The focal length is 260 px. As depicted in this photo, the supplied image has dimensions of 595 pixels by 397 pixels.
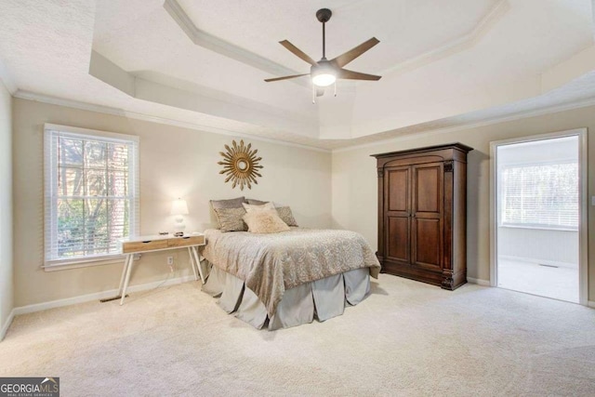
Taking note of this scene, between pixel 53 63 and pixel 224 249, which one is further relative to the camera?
pixel 224 249

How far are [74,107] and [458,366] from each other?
4645 millimetres

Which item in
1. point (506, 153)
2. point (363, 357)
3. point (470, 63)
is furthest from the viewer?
point (506, 153)

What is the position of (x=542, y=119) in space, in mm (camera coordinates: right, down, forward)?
(3180, -1026, 3430)

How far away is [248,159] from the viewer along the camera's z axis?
464 centimetres

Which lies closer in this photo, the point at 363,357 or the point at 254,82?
the point at 363,357

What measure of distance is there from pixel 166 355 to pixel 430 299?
291 centimetres

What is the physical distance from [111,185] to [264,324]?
2623 millimetres

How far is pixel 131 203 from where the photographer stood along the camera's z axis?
3.51 meters

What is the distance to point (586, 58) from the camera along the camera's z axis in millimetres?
2570

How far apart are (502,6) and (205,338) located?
3.97 meters

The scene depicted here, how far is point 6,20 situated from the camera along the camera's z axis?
1.75m

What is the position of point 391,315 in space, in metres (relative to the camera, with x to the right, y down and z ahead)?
(1.00, 1.24, 2.80)

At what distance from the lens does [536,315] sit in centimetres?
280

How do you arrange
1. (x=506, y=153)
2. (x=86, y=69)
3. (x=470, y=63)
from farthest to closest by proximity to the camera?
(x=506, y=153), (x=470, y=63), (x=86, y=69)

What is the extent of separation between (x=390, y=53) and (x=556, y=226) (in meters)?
4.91

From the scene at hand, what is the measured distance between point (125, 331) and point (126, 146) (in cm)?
229

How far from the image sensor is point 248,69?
3.30 m

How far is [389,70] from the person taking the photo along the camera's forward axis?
3.56m

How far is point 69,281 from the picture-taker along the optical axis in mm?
3104

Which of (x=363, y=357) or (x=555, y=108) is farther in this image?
(x=555, y=108)

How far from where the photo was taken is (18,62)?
228cm

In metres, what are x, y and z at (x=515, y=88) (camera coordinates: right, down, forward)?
(2.64, -1.33, 3.20)
